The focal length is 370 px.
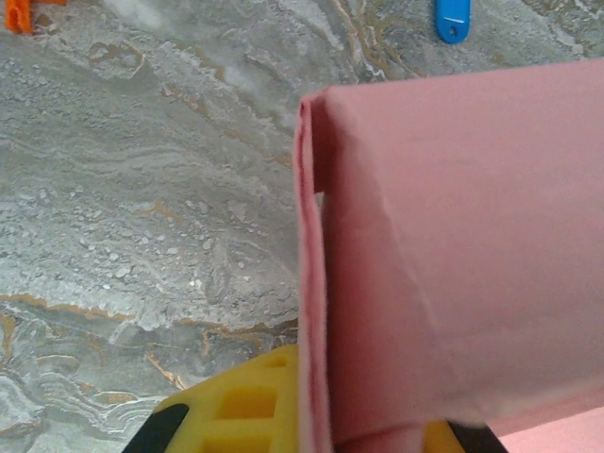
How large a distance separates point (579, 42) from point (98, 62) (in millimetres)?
274

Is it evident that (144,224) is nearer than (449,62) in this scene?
Yes

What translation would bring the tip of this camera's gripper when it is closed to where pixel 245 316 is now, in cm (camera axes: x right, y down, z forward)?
(-3.0, 0.8, 8.4)

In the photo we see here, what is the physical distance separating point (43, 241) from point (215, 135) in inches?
3.39

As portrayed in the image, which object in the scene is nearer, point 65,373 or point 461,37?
point 65,373

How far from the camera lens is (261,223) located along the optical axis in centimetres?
17.9

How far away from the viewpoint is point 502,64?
21.3 centimetres

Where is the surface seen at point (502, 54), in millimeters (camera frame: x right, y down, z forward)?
(114, -101, 214)

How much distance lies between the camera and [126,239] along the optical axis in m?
0.16

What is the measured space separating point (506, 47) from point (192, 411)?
0.808 feet

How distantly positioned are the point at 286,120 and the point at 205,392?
14.1cm

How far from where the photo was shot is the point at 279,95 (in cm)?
18.1

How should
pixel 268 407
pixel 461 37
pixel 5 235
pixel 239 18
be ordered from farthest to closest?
pixel 461 37 > pixel 239 18 > pixel 5 235 > pixel 268 407

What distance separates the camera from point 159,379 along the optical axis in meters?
0.17

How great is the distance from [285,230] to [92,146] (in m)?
0.09

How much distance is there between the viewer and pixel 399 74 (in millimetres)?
197

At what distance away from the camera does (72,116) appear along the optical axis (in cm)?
15.7

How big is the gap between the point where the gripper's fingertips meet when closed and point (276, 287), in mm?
90

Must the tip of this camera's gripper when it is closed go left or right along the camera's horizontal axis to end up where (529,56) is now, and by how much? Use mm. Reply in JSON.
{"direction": "right", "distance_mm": 133}

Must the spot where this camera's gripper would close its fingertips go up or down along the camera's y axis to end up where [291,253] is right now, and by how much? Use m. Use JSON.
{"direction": "up", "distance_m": 0.022}

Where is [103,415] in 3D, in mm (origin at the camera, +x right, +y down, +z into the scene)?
(-90, 83, 161)

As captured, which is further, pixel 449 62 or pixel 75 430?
pixel 449 62

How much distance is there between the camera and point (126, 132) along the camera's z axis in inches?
6.42

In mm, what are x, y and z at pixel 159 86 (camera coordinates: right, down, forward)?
(-67, -64, 166)

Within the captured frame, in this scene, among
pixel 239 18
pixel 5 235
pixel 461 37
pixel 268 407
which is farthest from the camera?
pixel 461 37

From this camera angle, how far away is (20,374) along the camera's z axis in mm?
153

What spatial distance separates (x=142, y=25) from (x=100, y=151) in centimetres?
6.0
